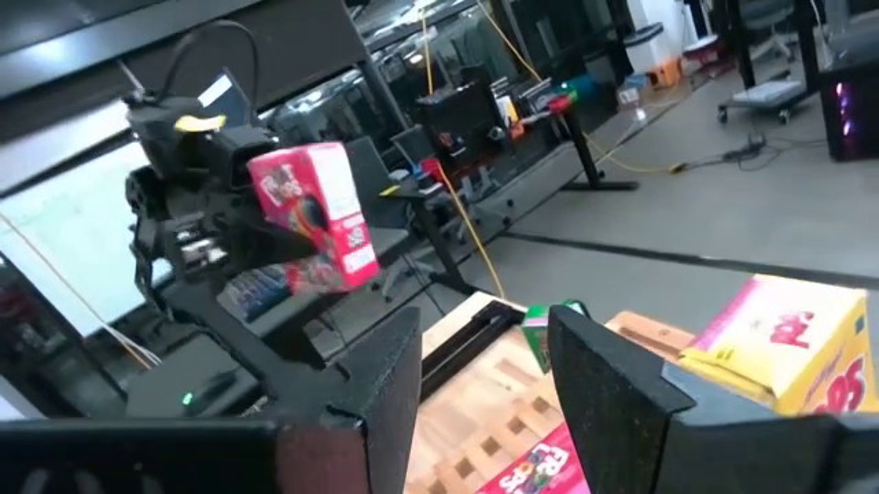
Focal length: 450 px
To group a napkin with the yellow box near 783,347, which side of the photo, right or left, should it be placed on?
Right
If this photo were rotated 90 degrees counterclockwise, would the red box near 304,180 end up nearer the top or bottom?
Bottom
